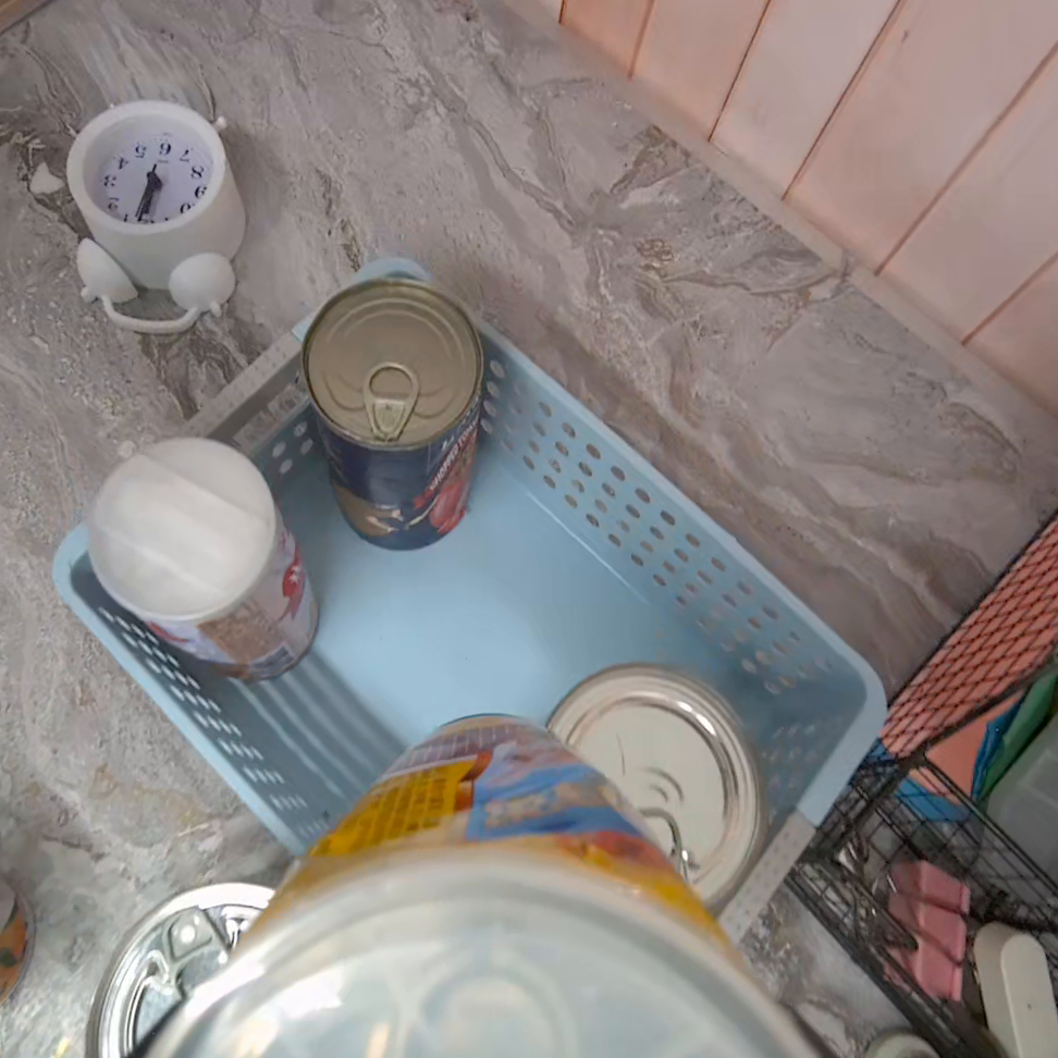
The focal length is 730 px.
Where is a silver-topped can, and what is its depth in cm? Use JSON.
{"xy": [392, 349], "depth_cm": 30.5}
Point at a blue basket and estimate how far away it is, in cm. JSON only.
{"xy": [580, 577], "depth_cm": 40.0}
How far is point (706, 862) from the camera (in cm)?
25.9
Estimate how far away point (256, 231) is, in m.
0.450
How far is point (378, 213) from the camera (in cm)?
45.9
